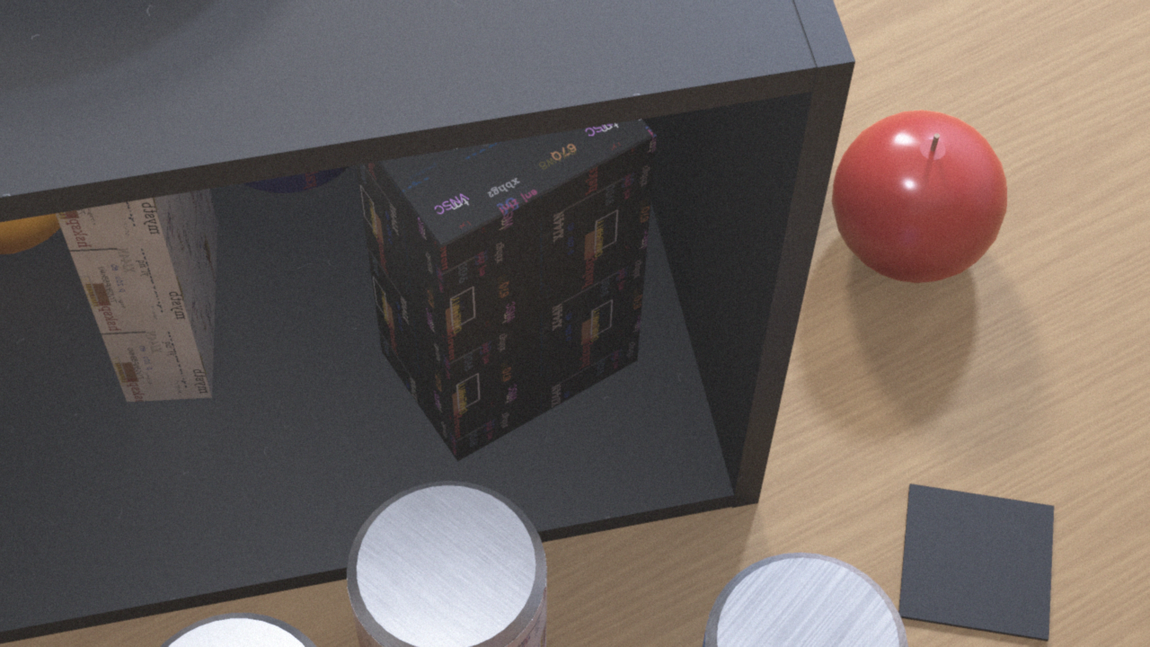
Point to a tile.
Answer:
[977,562]

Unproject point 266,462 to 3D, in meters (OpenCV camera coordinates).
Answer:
(-0.135, 0.061, 0.840)

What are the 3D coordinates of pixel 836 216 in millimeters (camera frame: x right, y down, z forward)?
(120, -49, 884)

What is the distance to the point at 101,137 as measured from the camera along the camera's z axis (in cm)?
56.7

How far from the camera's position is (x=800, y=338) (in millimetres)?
891

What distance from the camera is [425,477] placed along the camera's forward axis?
837 millimetres

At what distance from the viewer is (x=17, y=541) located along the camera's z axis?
81.8 centimetres

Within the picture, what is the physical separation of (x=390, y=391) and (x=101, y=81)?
1.003 ft

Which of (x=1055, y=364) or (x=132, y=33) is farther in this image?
(x=1055, y=364)

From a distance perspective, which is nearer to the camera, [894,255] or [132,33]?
[132,33]

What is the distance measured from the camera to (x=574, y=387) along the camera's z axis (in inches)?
33.54

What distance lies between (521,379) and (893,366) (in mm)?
182

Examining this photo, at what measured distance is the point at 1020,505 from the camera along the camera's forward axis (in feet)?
2.773

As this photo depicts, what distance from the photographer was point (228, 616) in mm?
699

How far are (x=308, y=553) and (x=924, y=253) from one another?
0.990ft

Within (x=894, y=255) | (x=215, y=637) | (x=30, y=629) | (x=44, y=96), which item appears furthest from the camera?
(x=894, y=255)

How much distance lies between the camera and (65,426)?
0.848m

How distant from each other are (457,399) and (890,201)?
0.707 ft
